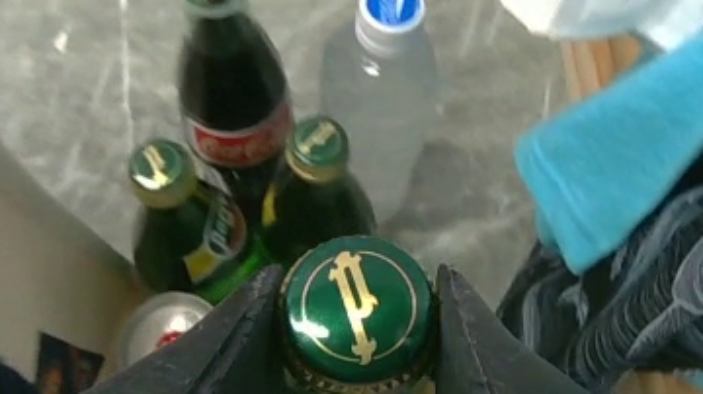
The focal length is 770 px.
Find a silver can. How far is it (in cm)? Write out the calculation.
Position in the image: (168, 313)
Edges: (120, 345), (198, 297)
Apparent size = sqrt((198 - 120)^2 + (345 - 297)^2) = 92 px
Actual size: about 4.1 cm
Distance from the camera = focal length * actual size / apparent size = 770 * 4.1 / 92 = 34.3 cm
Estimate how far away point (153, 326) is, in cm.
35.4
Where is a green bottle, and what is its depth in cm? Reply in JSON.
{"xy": [196, 244], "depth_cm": 37.5}
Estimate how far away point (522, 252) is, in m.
0.525
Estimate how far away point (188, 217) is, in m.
0.360
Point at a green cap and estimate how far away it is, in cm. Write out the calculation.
Position in the image: (360, 309)
Edges: (286, 319), (432, 319)
Apparent size = 432 - 286 = 146 px
Actual size: about 2.4 cm
Distance from the camera = focal length * actual size / apparent size = 770 * 2.4 / 146 = 12.7 cm
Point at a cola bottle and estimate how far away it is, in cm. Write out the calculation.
Position in the image: (235, 88)
Edges: (179, 84), (282, 70)
Apparent size = sqrt((282 - 179)^2 + (84 - 70)^2) = 104 px
Actual size: about 4.9 cm
Distance from the camera = focal length * actual size / apparent size = 770 * 4.9 / 104 = 36.3 cm
